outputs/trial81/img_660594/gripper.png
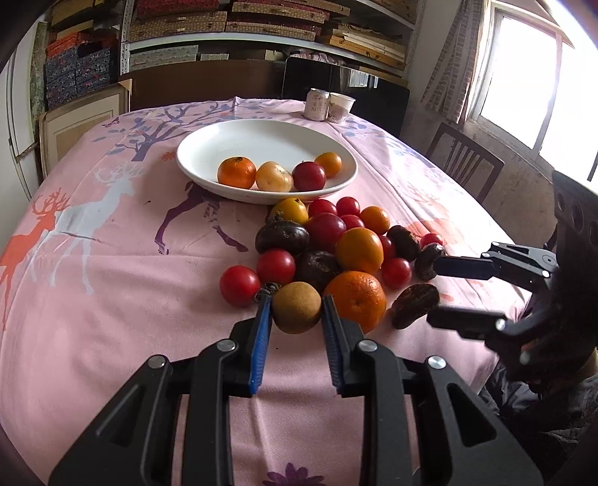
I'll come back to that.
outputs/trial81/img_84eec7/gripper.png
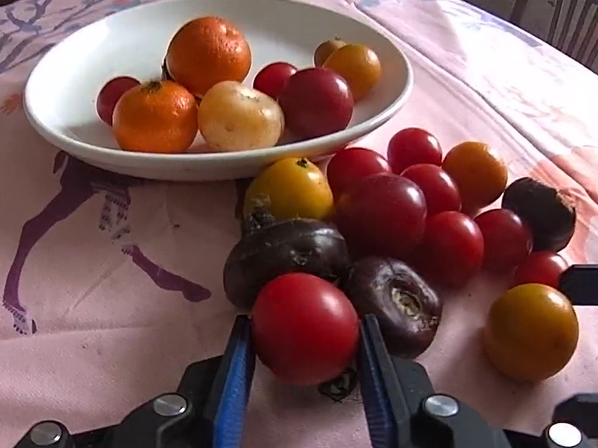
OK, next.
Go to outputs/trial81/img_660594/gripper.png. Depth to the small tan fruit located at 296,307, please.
about 110 mm

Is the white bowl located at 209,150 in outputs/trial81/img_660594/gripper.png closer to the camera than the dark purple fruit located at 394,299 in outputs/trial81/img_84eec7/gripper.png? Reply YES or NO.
NO

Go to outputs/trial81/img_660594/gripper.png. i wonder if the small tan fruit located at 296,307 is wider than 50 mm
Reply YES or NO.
NO

